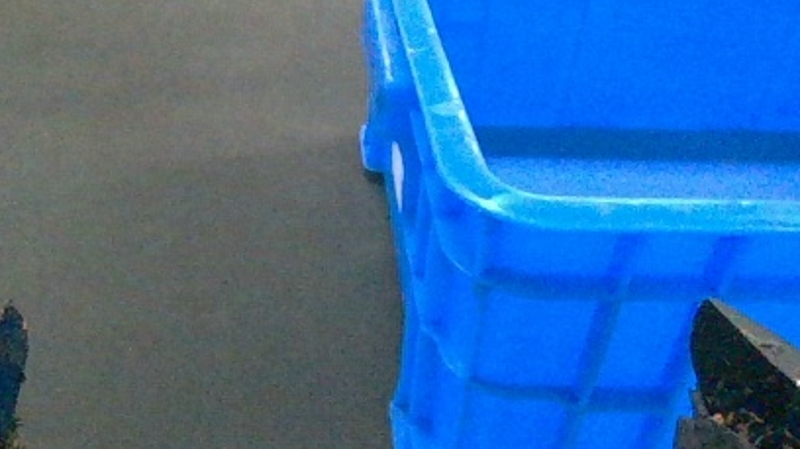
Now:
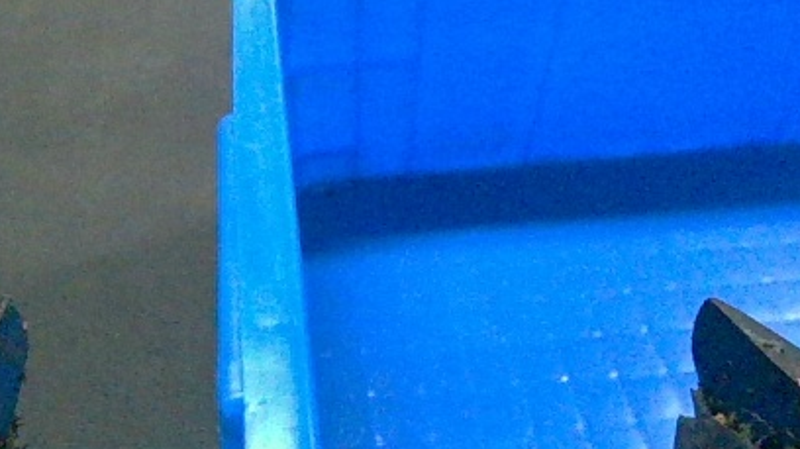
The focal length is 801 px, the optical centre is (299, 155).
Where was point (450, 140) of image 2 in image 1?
[502, 93]
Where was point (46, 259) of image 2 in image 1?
[191, 156]
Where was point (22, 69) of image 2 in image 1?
[165, 53]
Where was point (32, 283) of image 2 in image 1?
[182, 167]
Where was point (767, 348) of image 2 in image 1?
on the gripper
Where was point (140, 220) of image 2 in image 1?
[261, 141]
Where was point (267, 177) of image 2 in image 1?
out of view
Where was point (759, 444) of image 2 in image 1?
on the gripper
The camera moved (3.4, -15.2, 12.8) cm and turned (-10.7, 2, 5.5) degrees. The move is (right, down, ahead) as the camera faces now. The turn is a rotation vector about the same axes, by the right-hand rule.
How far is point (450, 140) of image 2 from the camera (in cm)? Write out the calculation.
Match in image 1: (502, 93)
Lens distortion: small
Without the rotation = (502, 93) rotated by (10.7, -2, -5.5) degrees = (465, -79)
Disparity in y = -79 - 140 = -219 px
Pixels from centre = -79 - 155 = -234 px
Depth = (focal length * move down - pixels from centre * move ahead) / disparity = (801 * (-15.2) - (-234) * 12.8) / (-219) = (-12175.2 - (-2995.2)) / (-219) = -9180 / (-219) = 41.9 cm
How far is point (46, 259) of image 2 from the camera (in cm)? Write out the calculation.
Match in image 1: (191, 156)
Lens distortion: small
Without the rotation = (191, 156) rotated by (10.7, -2, -5.5) degrees = (154, 17)
Disparity in y = 17 - 259 = -242 px
Pixels from centre = 17 - 155 = -138 px
Depth = (focal length * move down - pixels from centre * move ahead) / disparity = (801 * (-15.2) - (-138) * 12.8) / (-242) = (-12175.2 - (-1766.4)) / (-242) = -10408.8 / (-242) = 43.0 cm
